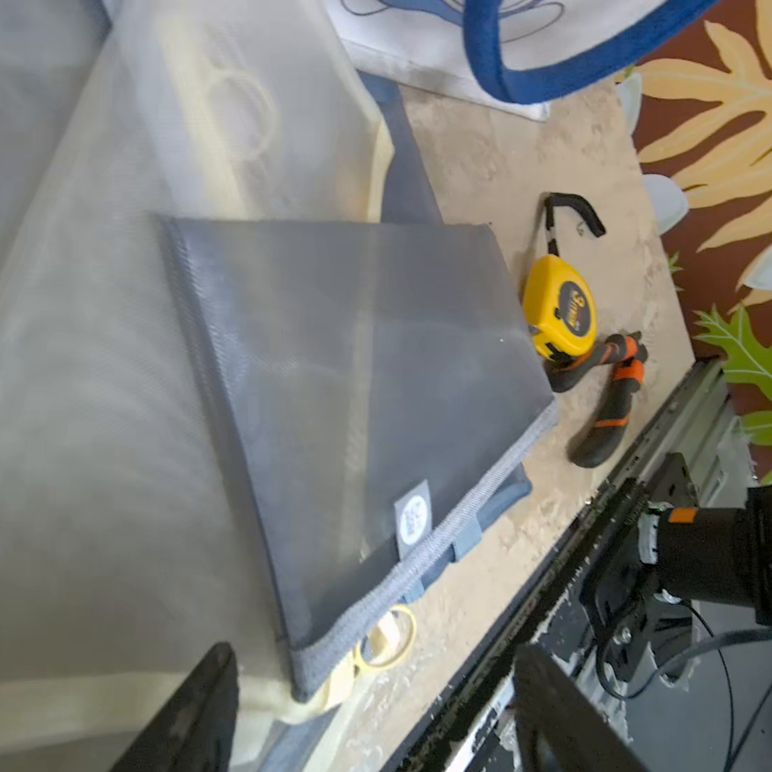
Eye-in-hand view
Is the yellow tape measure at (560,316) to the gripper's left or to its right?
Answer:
right
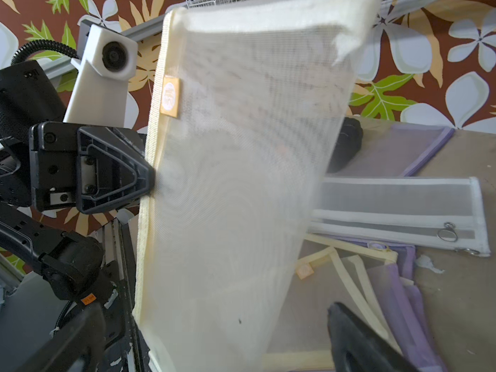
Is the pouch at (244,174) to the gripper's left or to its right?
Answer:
right
